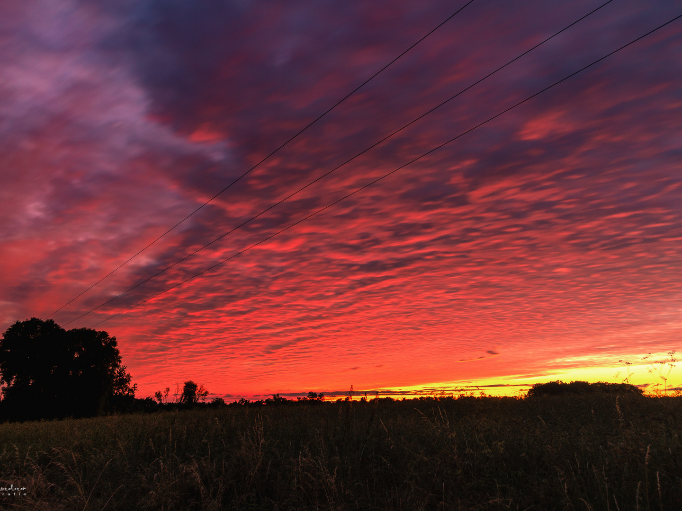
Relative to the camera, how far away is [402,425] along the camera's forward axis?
10481 mm

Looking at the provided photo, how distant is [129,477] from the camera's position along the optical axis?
730cm

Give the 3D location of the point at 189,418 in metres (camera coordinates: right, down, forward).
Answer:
(-5.54, 5.97, 14.61)

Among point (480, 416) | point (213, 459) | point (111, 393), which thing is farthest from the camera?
point (111, 393)

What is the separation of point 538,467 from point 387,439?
2816 mm

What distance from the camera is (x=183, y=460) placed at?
8417mm

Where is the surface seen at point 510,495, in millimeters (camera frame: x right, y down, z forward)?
(2475, 3535, 6044)

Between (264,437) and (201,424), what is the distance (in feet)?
12.2

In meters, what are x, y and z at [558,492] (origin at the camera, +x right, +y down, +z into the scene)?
(3.08, 3.40, 5.89)

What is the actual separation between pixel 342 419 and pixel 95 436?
7337 mm

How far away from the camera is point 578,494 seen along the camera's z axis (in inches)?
224

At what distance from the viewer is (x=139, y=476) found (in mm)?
7137

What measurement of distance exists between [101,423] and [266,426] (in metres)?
10.5

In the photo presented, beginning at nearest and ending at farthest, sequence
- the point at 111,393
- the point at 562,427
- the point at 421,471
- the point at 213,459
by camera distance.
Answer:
the point at 421,471 → the point at 213,459 → the point at 562,427 → the point at 111,393

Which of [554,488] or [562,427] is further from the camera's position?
[562,427]

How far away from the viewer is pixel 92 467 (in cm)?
826

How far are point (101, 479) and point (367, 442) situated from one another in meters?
5.17

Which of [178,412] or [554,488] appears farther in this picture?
[178,412]

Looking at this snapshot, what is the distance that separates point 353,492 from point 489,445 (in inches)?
131

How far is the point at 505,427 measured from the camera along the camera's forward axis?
399 inches

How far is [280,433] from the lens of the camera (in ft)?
33.4

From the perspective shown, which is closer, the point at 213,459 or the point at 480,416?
the point at 213,459

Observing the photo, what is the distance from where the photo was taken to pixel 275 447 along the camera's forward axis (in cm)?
870
